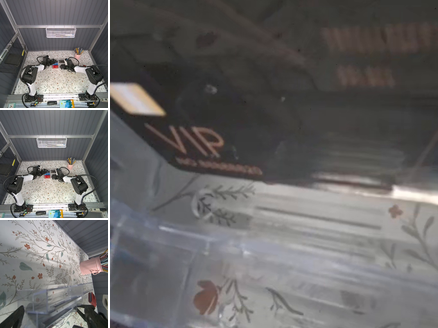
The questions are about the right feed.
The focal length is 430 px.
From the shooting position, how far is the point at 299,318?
0.136 metres

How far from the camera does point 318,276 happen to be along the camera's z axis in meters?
0.137

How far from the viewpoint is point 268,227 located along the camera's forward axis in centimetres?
15.3

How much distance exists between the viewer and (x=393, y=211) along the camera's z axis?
0.433ft

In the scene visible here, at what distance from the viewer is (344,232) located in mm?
138
